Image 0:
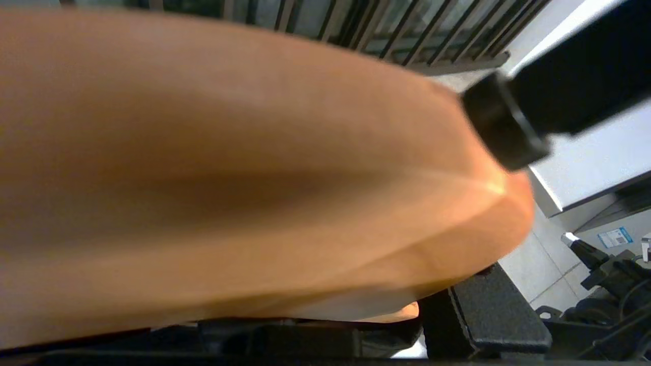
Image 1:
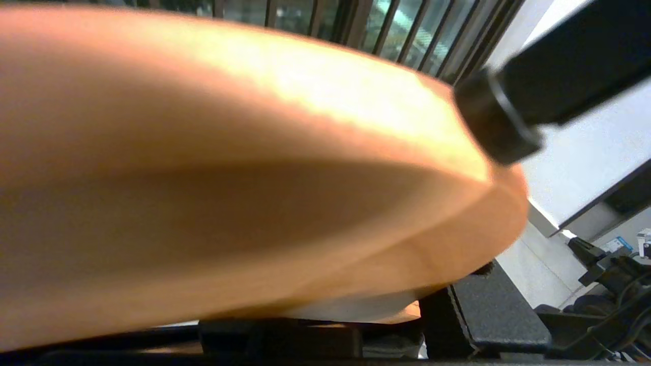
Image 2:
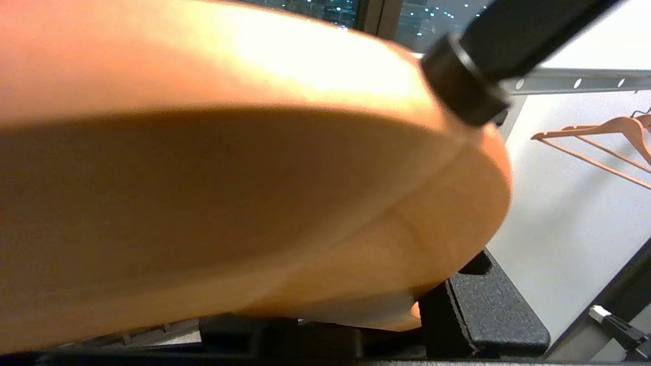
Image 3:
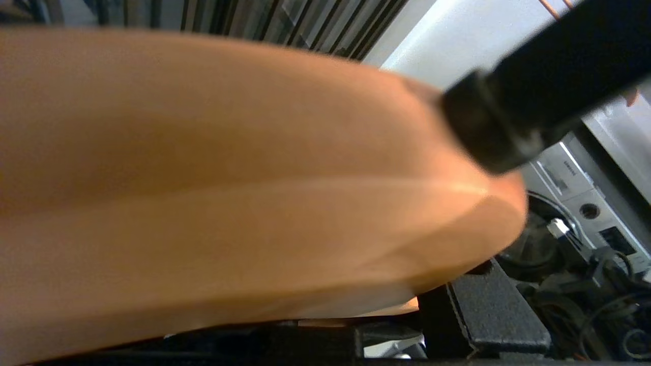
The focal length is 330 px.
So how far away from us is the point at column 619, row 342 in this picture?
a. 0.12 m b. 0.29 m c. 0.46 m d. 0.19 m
c
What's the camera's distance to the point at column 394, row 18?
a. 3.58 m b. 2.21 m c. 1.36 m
c
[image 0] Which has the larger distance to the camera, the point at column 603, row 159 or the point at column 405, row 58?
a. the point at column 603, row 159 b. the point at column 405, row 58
a
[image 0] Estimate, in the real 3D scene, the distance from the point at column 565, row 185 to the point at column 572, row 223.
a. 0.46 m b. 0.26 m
b
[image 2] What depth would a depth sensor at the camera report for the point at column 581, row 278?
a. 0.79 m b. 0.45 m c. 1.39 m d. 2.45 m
c
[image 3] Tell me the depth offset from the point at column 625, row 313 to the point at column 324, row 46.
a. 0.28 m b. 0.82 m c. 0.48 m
b
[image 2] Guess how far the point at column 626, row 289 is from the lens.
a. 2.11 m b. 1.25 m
b
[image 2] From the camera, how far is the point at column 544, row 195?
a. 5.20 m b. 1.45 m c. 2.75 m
b
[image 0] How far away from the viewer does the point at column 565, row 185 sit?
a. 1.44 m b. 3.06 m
a
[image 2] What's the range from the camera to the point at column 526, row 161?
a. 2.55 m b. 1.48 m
b
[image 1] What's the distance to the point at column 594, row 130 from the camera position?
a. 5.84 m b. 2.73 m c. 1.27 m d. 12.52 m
c
